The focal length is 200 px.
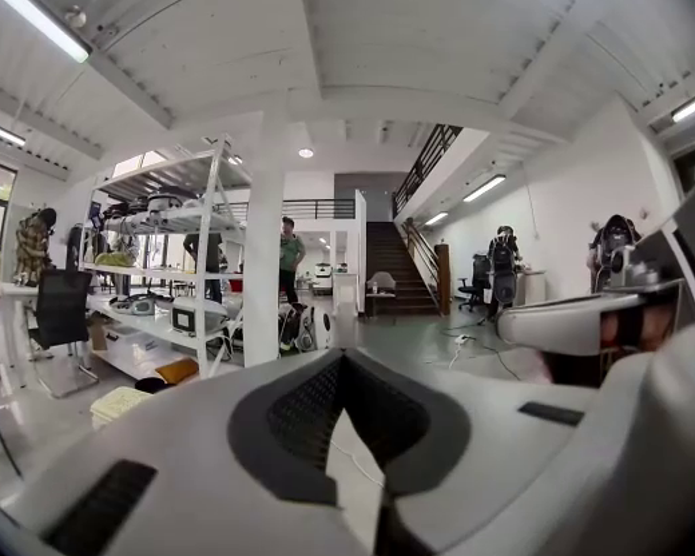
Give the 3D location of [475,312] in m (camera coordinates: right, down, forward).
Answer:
(2.274, 0.655, 3.327)

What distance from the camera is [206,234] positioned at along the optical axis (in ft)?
3.263

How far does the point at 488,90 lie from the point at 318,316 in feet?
8.792

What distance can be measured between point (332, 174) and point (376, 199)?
176.2cm

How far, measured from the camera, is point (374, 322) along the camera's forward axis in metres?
2.910

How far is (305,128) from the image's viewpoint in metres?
4.851

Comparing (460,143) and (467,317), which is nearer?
(460,143)

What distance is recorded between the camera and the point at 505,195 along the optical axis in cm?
278.3

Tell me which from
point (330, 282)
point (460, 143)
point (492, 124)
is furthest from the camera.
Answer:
point (330, 282)

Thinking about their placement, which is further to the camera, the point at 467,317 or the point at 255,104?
the point at 467,317

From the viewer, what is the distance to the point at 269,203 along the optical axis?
1.405m

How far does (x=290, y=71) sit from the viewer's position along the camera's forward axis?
1133 mm

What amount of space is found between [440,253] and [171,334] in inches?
139.59

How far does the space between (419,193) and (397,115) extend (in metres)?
2.835

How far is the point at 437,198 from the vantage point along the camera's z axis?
3733 millimetres

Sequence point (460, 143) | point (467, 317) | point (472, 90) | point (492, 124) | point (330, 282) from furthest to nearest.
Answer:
point (330, 282) > point (467, 317) > point (460, 143) > point (492, 124) > point (472, 90)

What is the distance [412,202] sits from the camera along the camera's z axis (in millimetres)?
4523

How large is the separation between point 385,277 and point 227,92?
303.4 cm

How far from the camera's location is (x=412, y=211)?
4.608 meters

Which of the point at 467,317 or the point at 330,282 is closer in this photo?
the point at 467,317

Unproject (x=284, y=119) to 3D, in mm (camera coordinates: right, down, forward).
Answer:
(-543, -1361, 1373)

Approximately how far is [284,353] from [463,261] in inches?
168.13

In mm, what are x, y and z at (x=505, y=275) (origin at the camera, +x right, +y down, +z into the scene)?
(2082, 28, 2307)
